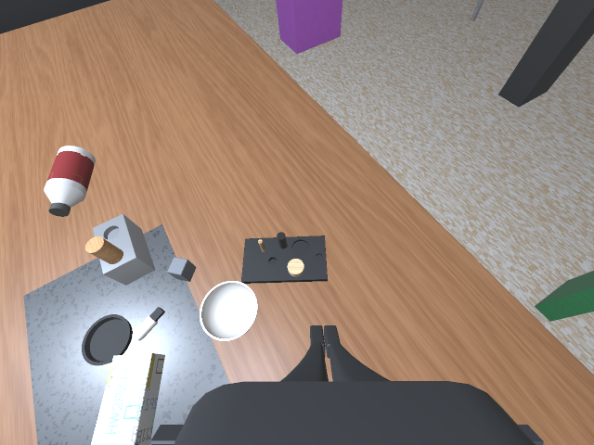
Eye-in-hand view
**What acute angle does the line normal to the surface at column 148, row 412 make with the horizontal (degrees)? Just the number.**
0

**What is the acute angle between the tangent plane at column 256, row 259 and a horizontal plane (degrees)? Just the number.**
0

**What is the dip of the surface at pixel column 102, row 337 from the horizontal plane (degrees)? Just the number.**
0

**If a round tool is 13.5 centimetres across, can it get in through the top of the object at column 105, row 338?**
No.

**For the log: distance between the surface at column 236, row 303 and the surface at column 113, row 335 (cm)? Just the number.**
19.8

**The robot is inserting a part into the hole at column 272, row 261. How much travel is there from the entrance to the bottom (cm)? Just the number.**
0.8

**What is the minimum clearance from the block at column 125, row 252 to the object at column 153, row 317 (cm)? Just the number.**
7.2

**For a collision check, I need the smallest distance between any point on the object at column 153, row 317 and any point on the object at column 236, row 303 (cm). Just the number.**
6.8

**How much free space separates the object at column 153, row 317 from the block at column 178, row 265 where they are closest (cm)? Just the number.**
5.1

